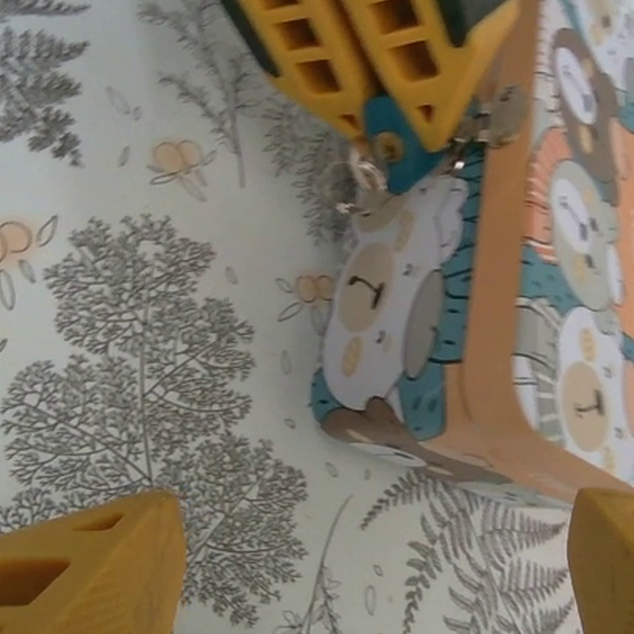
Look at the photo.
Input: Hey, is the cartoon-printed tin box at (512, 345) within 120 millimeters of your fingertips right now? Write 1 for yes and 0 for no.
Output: 1
